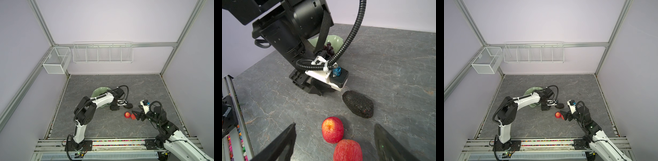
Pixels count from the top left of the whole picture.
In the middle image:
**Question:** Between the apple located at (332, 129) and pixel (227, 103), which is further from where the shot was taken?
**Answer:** I'd go with pixel (227, 103).

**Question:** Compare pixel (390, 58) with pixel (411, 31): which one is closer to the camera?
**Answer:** Pixel (390, 58) is nearer the lens.

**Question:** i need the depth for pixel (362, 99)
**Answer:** About 8.6 in.

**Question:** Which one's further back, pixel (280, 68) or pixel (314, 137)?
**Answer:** Probably pixel (280, 68).

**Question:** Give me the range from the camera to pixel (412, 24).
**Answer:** Pixel (412, 24) sits about 15.5 in away.

